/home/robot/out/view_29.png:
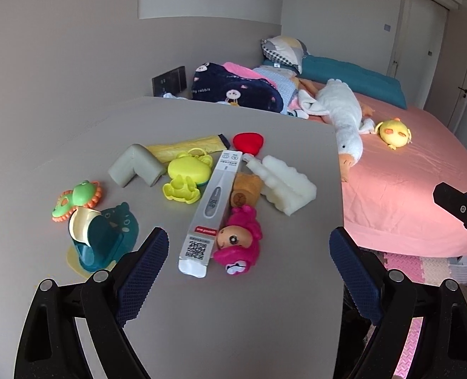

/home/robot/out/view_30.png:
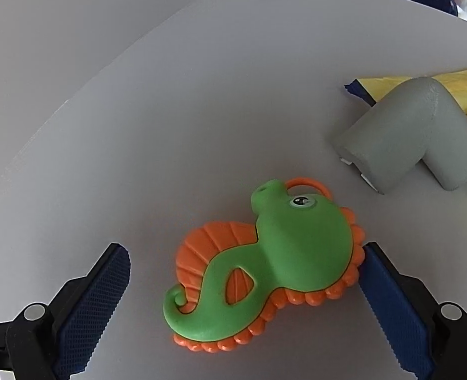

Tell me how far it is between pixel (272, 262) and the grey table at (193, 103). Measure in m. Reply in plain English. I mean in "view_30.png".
approx 0.120 meters

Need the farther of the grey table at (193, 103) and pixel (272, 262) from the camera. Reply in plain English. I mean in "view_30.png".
The grey table at (193, 103) is farther.

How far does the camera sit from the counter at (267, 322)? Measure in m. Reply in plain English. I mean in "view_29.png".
Somewhere near 0.159 meters.

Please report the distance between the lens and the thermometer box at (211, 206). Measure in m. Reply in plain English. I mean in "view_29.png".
I'd say 0.219 meters.

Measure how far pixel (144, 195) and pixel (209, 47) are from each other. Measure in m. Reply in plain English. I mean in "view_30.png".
About 0.137 meters apart.

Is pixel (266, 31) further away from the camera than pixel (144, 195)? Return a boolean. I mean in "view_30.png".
True

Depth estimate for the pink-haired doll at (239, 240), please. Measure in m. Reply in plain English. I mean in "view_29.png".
Somewhere near 0.180 meters.

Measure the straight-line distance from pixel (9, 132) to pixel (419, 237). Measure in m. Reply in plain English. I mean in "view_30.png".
Straight line: 0.244 meters.

